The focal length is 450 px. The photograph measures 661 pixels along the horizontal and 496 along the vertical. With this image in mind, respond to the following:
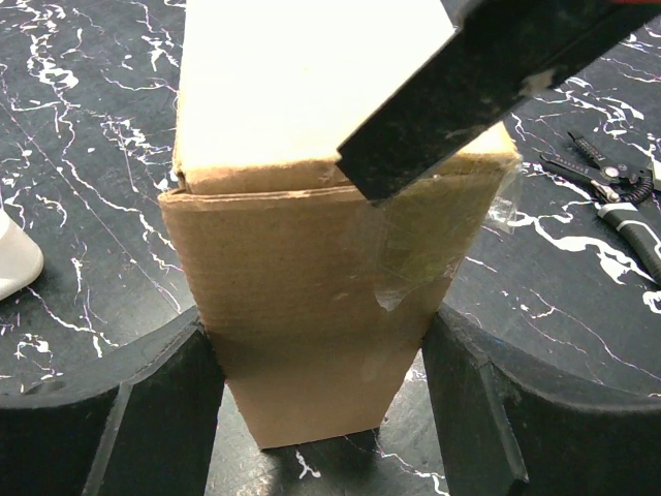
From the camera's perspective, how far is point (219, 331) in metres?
0.109

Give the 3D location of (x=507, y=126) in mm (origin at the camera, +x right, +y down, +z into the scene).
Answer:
(142, -97, 356)

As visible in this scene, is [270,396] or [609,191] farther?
[609,191]

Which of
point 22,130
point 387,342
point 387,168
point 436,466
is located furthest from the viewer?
point 22,130

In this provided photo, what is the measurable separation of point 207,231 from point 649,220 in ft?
1.071

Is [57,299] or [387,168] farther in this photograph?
[57,299]

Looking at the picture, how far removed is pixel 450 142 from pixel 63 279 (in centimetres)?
28.3

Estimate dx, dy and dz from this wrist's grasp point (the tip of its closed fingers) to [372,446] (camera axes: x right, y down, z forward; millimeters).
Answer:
(22, 80, 71)

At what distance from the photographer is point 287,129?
0.079 m

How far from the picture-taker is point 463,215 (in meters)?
0.086

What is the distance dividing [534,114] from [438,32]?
0.311 meters

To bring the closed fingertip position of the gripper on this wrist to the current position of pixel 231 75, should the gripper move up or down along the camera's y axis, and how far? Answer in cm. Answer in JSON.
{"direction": "up", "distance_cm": 5.3}

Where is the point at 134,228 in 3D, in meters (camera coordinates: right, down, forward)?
(-0.131, -0.013, 0.299)

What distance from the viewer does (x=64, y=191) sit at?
12.57 inches

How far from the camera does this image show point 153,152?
342mm

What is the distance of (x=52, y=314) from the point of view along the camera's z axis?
0.864ft

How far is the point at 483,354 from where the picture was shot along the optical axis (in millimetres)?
93

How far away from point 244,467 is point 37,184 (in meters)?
0.254

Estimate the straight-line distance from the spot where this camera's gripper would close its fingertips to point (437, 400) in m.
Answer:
0.046

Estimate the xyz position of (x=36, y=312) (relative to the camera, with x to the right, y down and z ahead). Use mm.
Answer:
(-175, 38, 264)

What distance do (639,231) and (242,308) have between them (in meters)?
0.285

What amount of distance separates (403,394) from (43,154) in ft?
1.041

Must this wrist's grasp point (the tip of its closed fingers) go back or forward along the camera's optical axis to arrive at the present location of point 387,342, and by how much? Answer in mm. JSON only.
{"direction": "back", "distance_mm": 21}

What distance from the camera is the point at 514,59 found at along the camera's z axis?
0.170ft

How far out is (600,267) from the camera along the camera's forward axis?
11.00 inches

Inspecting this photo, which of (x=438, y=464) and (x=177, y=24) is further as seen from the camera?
(x=177, y=24)

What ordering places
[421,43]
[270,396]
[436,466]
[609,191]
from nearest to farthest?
[421,43], [270,396], [436,466], [609,191]
